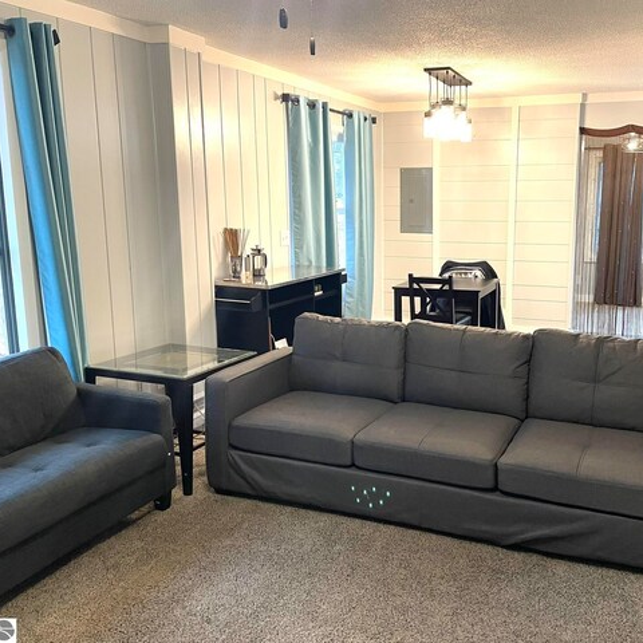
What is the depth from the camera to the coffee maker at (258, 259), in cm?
484.8
